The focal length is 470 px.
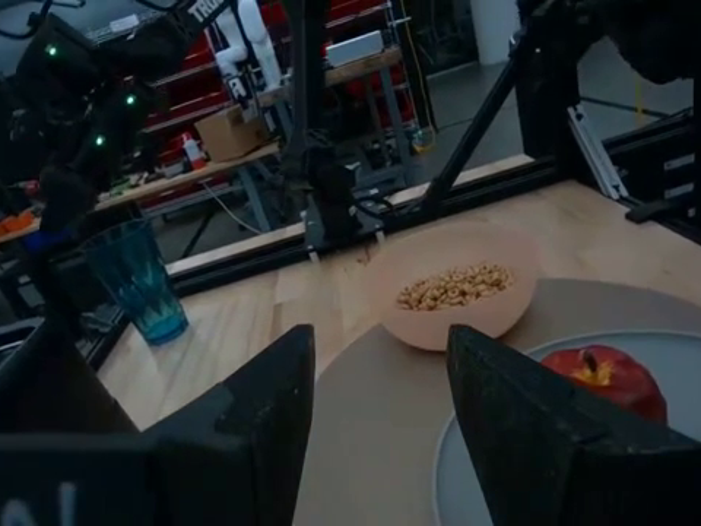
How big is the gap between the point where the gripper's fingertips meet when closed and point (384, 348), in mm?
381

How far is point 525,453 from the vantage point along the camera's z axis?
0.072m

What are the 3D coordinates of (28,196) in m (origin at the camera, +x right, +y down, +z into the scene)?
(-2.086, -0.431, 3.023)

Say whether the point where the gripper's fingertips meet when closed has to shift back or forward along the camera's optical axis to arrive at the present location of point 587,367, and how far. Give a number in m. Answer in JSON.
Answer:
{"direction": "forward", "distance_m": 0.153}

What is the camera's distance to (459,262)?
1.763ft

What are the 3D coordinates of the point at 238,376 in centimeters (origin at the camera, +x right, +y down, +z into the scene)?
(-1.9, 1.9, 7.8)

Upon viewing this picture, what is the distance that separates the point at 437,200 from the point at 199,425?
701 millimetres

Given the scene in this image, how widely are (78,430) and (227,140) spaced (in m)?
2.461

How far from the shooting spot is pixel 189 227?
3.885 metres

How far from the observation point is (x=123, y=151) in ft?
1.782

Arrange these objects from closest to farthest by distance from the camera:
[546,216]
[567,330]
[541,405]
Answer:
[541,405], [567,330], [546,216]

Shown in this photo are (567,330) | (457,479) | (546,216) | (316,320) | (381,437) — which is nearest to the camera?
(457,479)

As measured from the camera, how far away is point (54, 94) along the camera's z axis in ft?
1.639

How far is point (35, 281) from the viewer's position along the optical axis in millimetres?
2718

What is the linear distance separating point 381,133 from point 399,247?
123.30 inches

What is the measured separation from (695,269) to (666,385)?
6.99 inches

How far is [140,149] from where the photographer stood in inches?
124.88

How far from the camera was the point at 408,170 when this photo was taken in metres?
3.343

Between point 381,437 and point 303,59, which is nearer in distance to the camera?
point 381,437

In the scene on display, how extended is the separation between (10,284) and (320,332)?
2.940 meters

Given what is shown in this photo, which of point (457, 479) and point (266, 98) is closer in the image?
point (457, 479)

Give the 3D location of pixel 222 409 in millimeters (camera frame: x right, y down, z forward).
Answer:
(-18, 21, 66)

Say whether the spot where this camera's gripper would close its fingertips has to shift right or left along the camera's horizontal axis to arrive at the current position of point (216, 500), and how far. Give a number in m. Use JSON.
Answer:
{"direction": "left", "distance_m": 0.022}

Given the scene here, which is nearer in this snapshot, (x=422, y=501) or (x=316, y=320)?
(x=422, y=501)

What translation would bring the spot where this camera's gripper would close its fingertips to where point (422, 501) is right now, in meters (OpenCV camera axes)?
(0.040, 0.142, 0.210)

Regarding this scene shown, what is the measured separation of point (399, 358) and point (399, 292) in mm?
85

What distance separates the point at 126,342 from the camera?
68.0 centimetres
